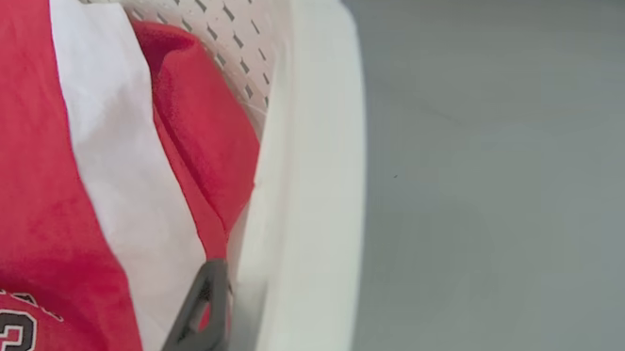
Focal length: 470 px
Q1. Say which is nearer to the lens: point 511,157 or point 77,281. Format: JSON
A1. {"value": "point 77,281"}

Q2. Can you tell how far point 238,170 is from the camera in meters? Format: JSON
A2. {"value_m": 0.151}

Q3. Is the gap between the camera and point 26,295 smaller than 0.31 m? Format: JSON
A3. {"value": true}

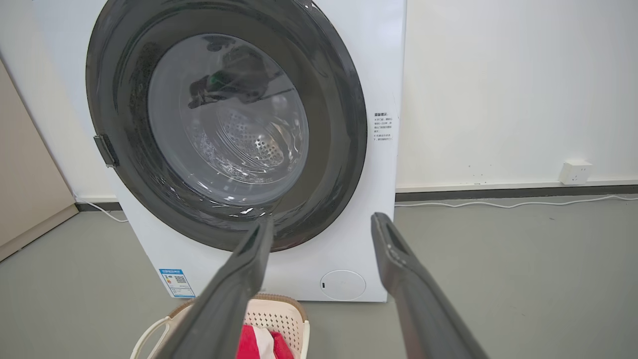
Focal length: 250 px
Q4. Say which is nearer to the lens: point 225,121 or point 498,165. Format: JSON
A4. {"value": "point 225,121"}

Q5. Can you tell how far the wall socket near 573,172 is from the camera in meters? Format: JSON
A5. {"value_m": 0.977}

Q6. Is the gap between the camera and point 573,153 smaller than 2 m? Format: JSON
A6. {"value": true}

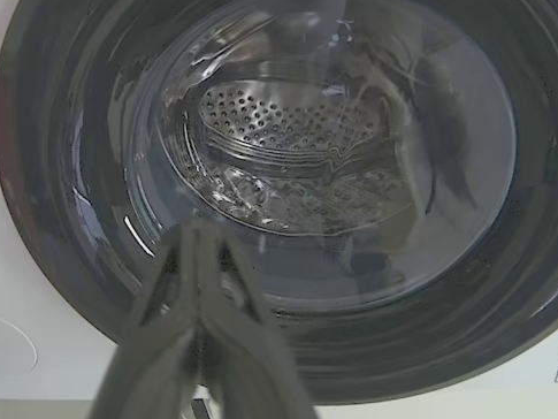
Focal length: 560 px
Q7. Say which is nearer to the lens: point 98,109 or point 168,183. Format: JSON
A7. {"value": "point 98,109"}

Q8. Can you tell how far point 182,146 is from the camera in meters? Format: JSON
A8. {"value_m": 0.485}

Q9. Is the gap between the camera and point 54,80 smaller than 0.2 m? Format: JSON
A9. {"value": false}

